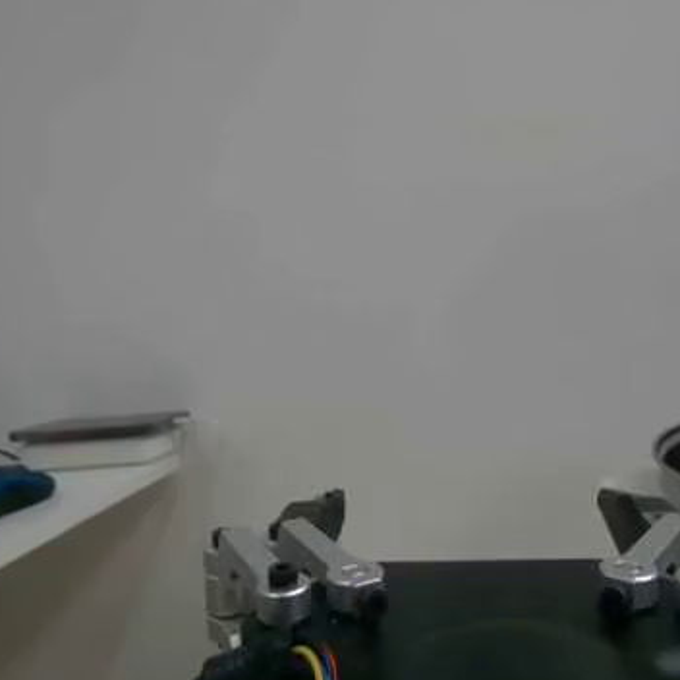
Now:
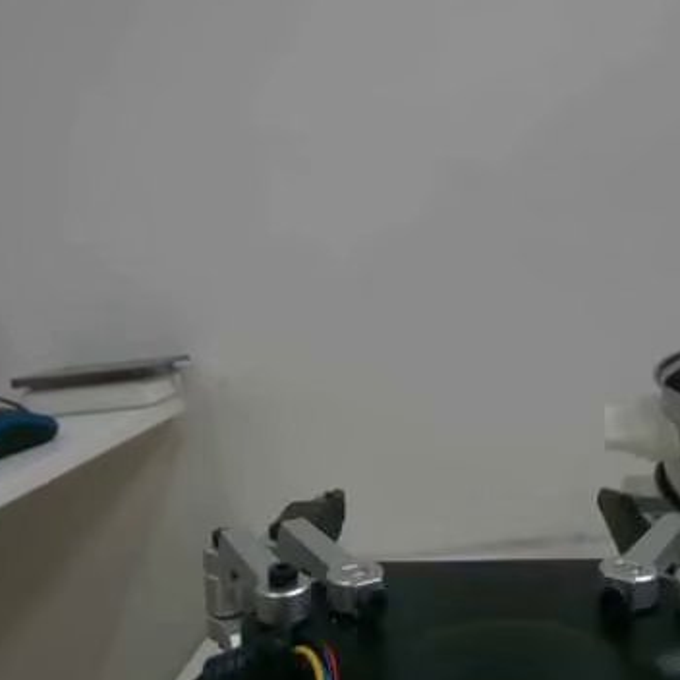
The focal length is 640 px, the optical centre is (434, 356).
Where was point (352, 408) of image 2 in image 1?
[350, 468]
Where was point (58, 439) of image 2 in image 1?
[55, 497]
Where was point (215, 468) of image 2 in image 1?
[210, 525]
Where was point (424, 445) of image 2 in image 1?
[421, 506]
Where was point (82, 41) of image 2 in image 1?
[99, 104]
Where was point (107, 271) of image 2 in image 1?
[111, 325]
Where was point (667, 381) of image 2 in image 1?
[665, 457]
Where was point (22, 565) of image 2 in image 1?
[7, 620]
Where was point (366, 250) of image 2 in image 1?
[368, 311]
